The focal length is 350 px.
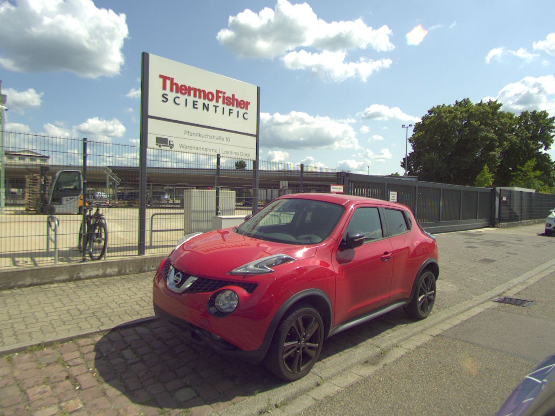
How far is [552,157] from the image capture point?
135ft

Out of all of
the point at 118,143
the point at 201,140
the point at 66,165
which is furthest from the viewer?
the point at 66,165

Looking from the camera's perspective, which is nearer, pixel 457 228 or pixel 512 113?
pixel 457 228

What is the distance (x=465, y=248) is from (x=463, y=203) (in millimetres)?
7286

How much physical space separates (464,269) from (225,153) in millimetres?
5991

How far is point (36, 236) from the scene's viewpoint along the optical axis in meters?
8.49

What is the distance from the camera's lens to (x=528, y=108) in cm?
4205

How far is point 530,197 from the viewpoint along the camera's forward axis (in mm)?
23993

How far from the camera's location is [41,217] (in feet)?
42.8

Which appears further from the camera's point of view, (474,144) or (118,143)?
(474,144)

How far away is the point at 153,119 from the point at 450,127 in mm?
40387

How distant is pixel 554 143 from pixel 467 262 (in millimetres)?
41737

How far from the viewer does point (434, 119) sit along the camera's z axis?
40179 mm

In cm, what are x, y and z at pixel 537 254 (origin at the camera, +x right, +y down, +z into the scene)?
(754, 129, 1072)

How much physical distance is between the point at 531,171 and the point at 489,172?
5.33 metres

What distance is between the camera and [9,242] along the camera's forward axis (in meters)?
7.60

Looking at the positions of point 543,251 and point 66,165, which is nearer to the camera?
point 543,251

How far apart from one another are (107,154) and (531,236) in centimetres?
1669

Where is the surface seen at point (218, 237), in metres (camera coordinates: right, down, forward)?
(-0.63, 0.30, 3.65)

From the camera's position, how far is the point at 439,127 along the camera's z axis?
40391 millimetres

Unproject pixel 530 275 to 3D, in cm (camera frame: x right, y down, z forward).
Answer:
(553, 142, 805)

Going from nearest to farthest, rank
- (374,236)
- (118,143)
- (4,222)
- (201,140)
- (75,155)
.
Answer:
(374,236) → (75,155) → (118,143) → (201,140) → (4,222)

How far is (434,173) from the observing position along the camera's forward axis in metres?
40.6
